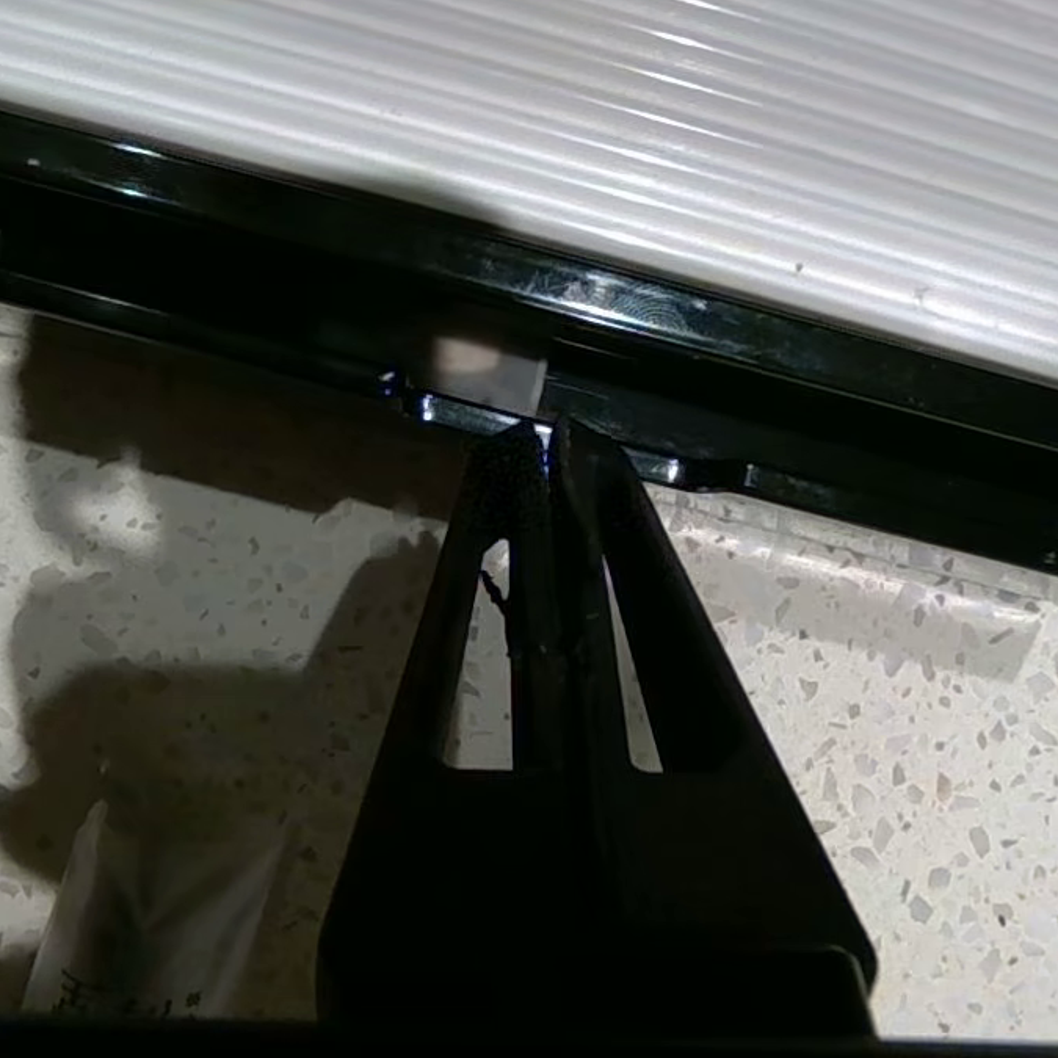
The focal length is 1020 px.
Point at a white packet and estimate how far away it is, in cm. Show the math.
Pixel: (157, 911)
Edge pixels: (60, 887), (249, 948)
Apparent size = √((249 - 60)² + (948 - 887)²) = 199 px
Actual size ≈ 3.1 cm
Depth = focal length × actual size / apparent size = 1020 × 3.1 / 199 = 15.9 cm
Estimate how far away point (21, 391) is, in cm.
17.0
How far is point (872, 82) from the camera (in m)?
0.12
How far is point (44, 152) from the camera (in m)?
0.11
